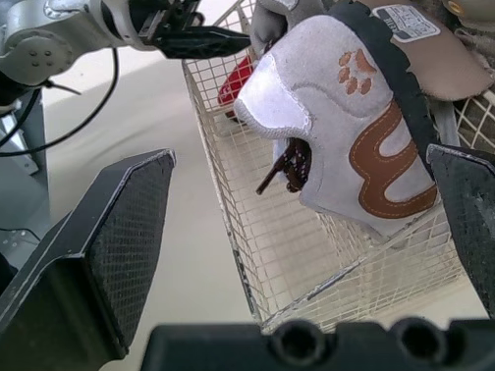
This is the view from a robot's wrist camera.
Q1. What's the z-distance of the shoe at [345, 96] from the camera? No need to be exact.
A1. approx. 15 cm

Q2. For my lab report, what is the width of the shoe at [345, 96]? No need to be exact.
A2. approx. 7 cm

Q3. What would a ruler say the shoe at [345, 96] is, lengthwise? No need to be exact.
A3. approx. 10 cm

